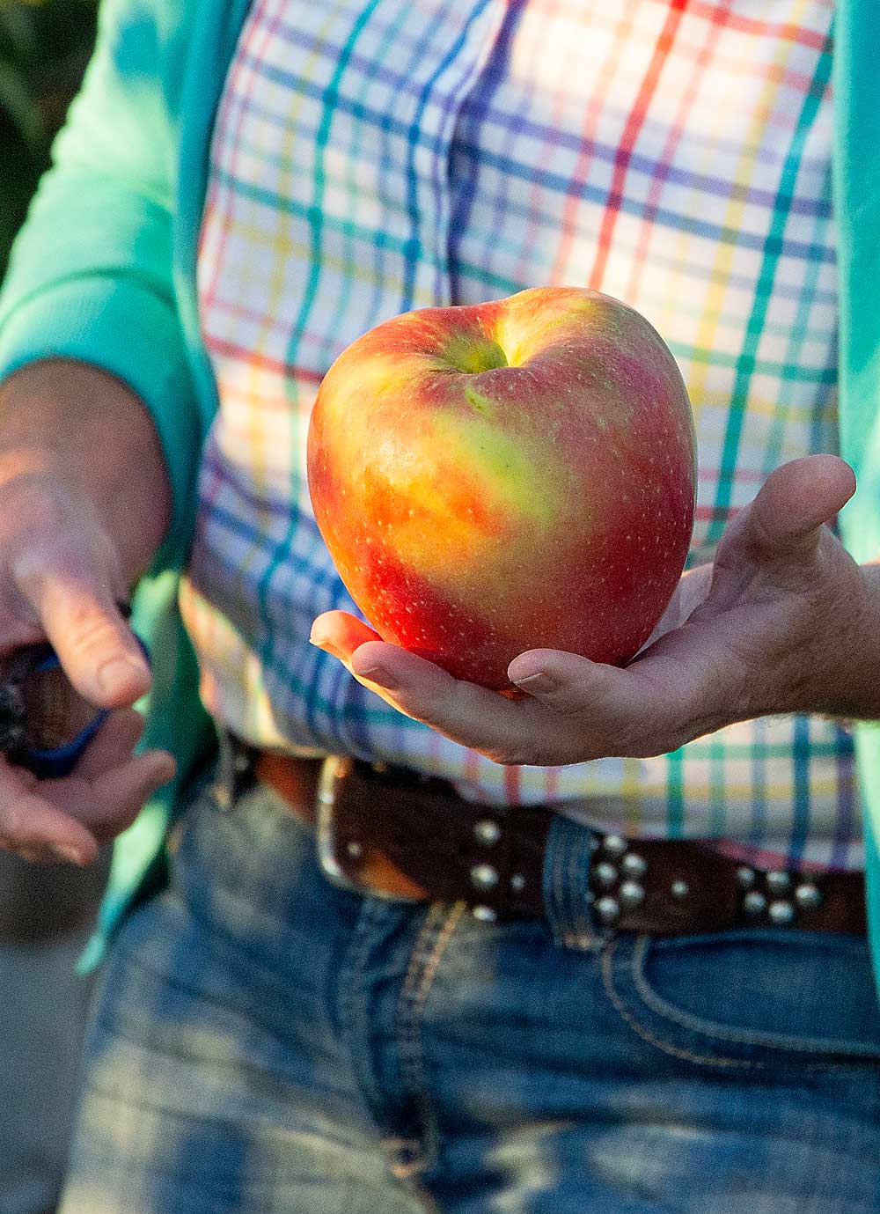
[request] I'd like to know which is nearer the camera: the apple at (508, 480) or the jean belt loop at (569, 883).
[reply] The apple
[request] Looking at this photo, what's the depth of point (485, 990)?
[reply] 765 millimeters
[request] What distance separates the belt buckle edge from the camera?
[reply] 783 millimeters
